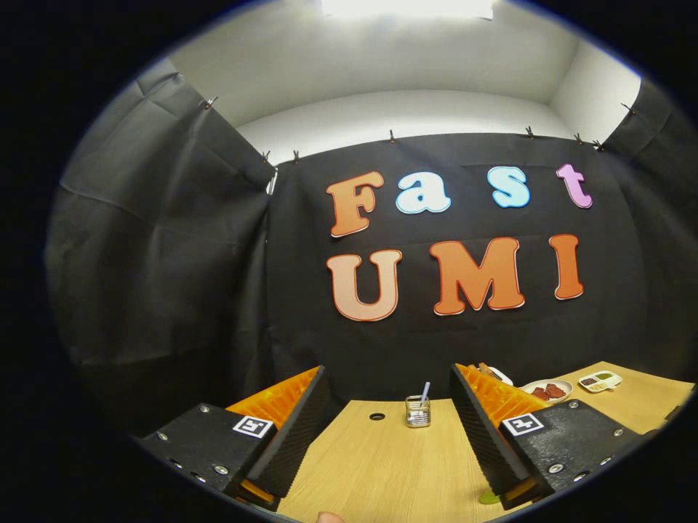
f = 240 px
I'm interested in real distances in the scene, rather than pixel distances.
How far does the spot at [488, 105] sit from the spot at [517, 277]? roughly 187.2 centimeters
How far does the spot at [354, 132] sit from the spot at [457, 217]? roughly 120.3 centimeters
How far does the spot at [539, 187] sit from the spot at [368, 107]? roughly 158.7 centimeters
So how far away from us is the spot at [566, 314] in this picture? roughly 64.1 centimeters
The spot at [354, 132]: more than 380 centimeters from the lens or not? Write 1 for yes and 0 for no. 0
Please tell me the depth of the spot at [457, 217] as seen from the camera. roughly 89.5 centimeters
